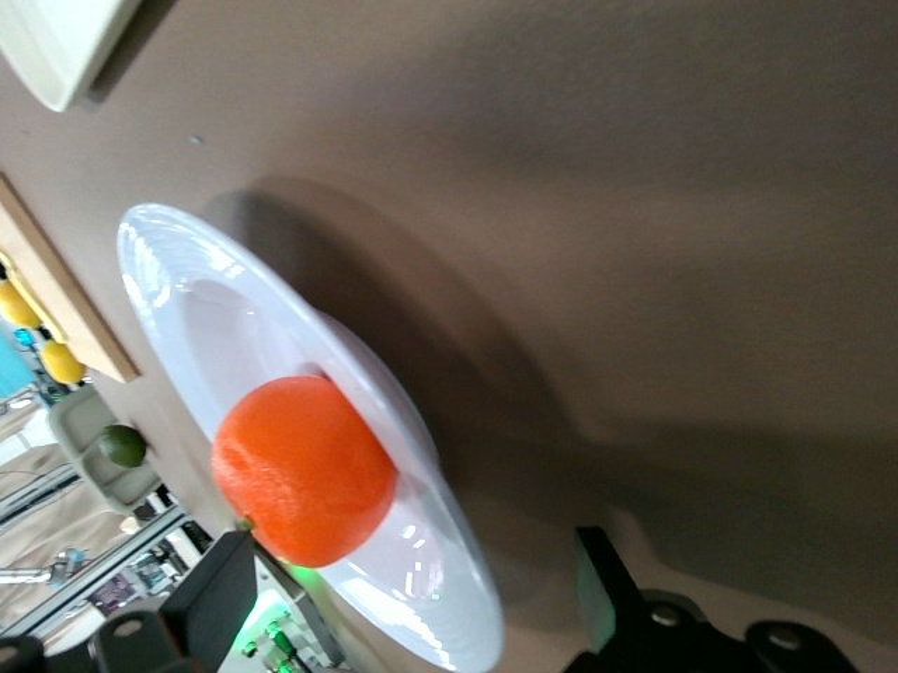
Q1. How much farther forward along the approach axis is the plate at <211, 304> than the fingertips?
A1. 7.2 centimeters

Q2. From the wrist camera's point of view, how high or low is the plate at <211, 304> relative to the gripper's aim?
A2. 6.6 centimeters up

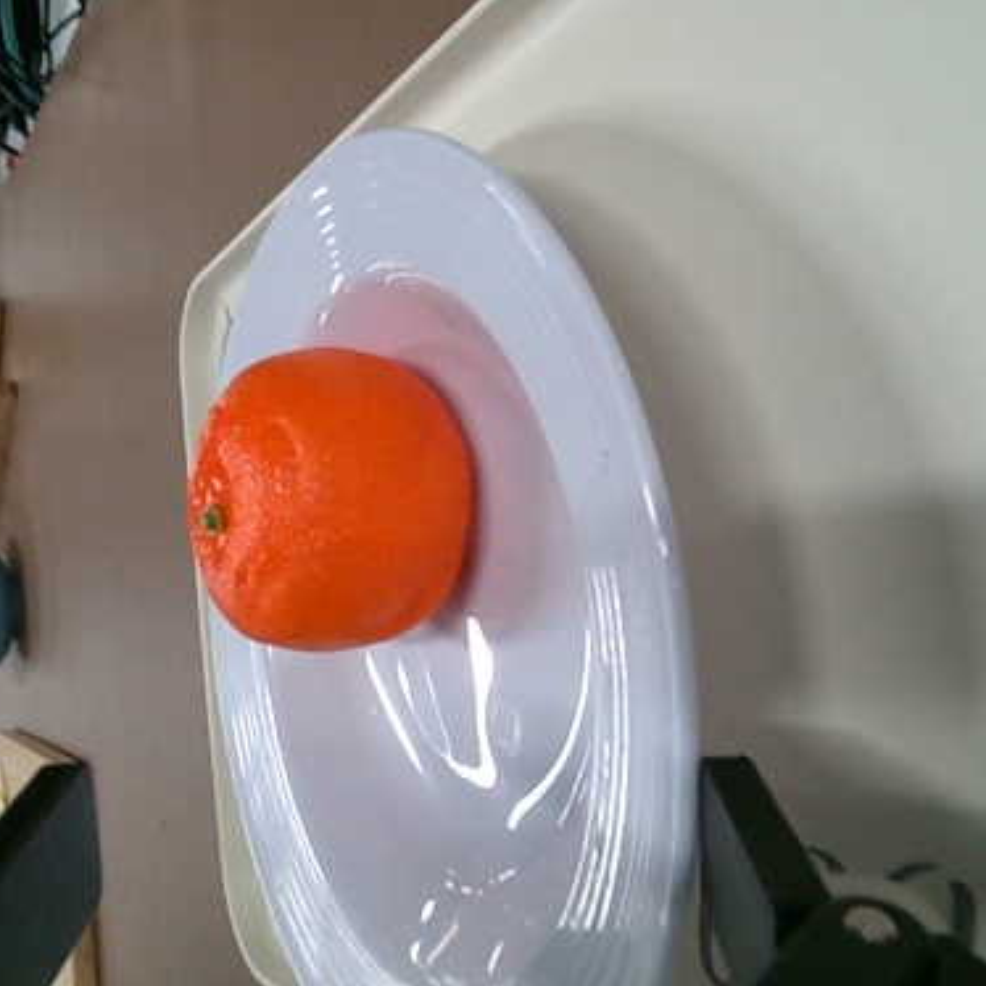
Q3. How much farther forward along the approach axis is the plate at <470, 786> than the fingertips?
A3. 8.1 centimeters

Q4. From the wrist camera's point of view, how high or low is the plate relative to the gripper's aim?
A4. 4.4 centimeters down

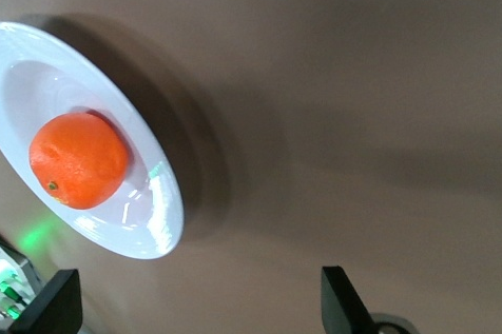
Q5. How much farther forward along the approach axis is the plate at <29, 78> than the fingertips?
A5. 16.7 centimeters

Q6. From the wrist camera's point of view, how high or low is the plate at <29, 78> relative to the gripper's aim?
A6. 7.8 centimeters up

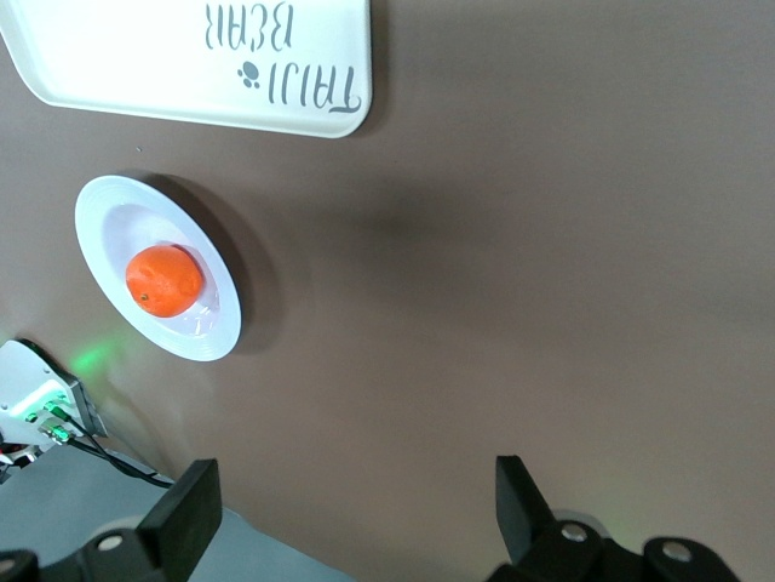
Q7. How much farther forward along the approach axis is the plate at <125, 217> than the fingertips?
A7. 33.8 centimeters

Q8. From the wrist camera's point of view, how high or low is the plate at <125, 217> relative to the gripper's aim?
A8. 10.0 centimeters up

